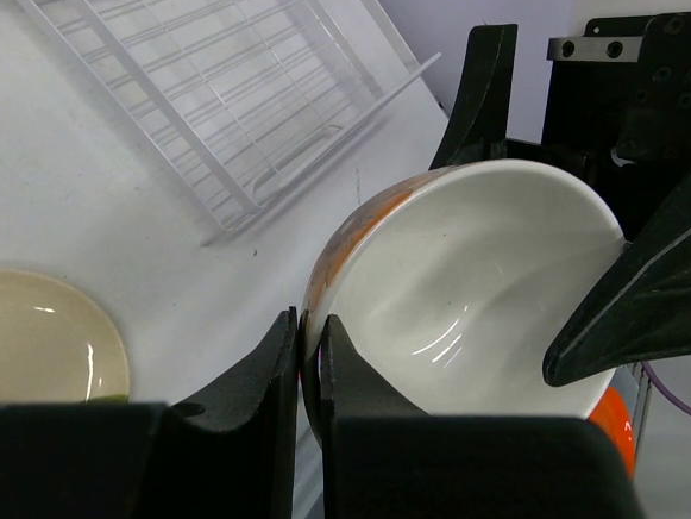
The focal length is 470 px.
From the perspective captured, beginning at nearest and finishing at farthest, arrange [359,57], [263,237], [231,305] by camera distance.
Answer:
[231,305] → [263,237] → [359,57]

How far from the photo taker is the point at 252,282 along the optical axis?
420 mm

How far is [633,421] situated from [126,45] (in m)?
0.927

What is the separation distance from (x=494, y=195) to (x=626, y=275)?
0.149 feet

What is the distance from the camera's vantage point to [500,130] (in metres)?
0.212

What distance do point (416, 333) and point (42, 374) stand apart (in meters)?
0.261

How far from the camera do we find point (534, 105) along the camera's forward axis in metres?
0.661

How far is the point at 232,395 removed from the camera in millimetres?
81

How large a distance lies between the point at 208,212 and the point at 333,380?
0.346m

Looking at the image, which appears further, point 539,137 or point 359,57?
point 539,137

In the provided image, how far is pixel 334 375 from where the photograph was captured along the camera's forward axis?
9.2cm

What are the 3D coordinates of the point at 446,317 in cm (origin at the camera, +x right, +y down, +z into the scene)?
(4.1, 2.3, 19.0)

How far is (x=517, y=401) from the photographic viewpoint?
7.03 inches

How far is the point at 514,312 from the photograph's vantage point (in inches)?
7.32

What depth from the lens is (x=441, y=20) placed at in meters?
0.652

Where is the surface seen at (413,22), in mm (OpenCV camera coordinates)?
(97, -341, 674)

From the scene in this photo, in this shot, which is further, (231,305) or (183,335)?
(231,305)

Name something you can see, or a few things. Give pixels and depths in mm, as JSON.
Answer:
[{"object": "glossy bowl", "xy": [464, 287], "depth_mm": 187}]
